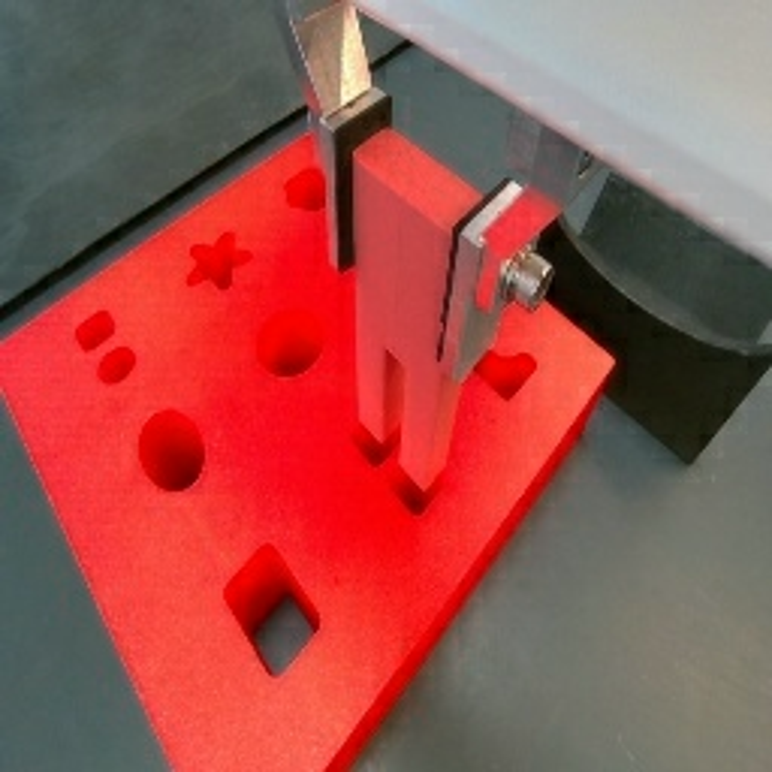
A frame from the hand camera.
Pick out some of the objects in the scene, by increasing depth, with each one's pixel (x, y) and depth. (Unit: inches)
- red board with holes: [266, 583], 8.3 in
- black curved block: [680, 384], 9.6 in

